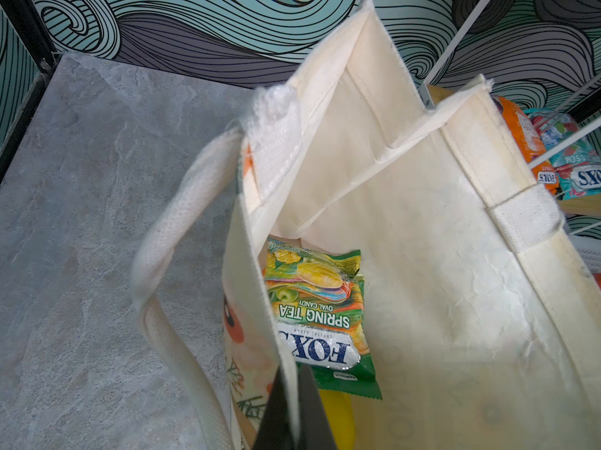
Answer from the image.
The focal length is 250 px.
Operator: please estimate depth for the green packet at x=314, y=311
Tell me briefly.
Robot: Close to 10 inches.
Operator: From where the camera sits, does point x=394, y=89 lie nearer than point x=325, y=323? (yes/no)
Robot: yes
Operator: As seen in the photo, which lies farther from the camera: point x=302, y=125 or point x=480, y=122? Tell me briefly.
Robot: Farther: point x=480, y=122
Operator: What's the distance between point x=302, y=125 and point x=325, y=323? Tell me briefly.
Robot: 8 inches
